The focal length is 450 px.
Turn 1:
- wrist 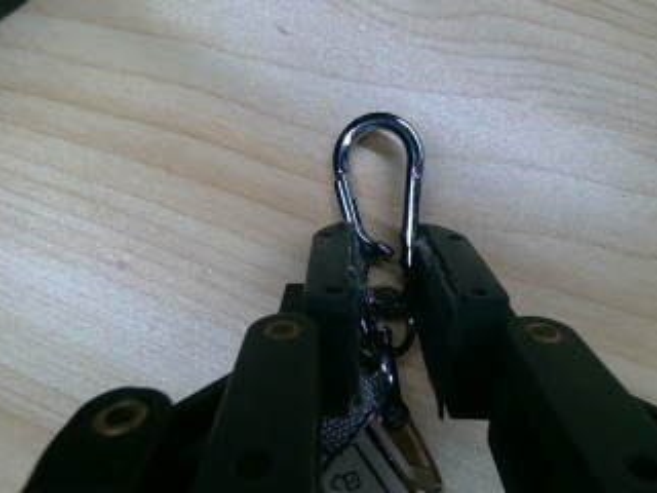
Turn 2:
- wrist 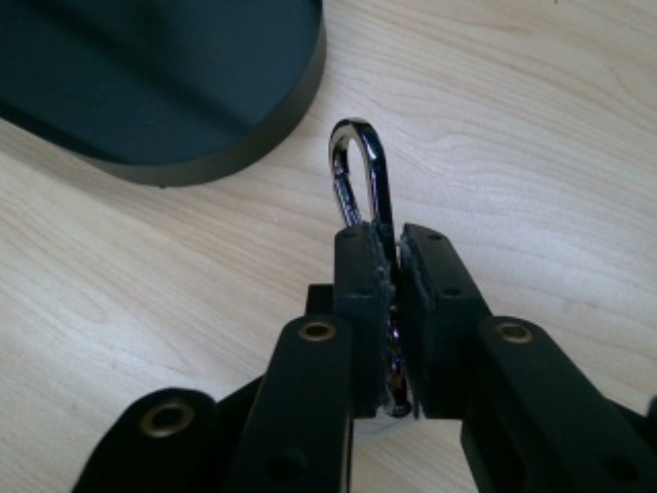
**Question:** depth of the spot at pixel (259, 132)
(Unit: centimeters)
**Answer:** 19.9

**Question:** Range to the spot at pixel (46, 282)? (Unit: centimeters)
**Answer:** 21.8

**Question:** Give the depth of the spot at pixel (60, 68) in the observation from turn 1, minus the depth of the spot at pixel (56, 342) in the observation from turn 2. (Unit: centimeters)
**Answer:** -10.2

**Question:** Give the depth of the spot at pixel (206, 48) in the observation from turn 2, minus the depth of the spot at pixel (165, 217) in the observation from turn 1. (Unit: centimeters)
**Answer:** 12.1

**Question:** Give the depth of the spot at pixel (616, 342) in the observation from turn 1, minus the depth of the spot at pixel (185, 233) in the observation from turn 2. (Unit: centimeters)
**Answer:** -10.7

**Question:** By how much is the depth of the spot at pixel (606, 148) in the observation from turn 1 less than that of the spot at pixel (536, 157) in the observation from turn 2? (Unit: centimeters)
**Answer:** 10.4

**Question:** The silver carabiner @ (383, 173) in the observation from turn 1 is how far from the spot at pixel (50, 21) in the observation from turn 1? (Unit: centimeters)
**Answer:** 8.8

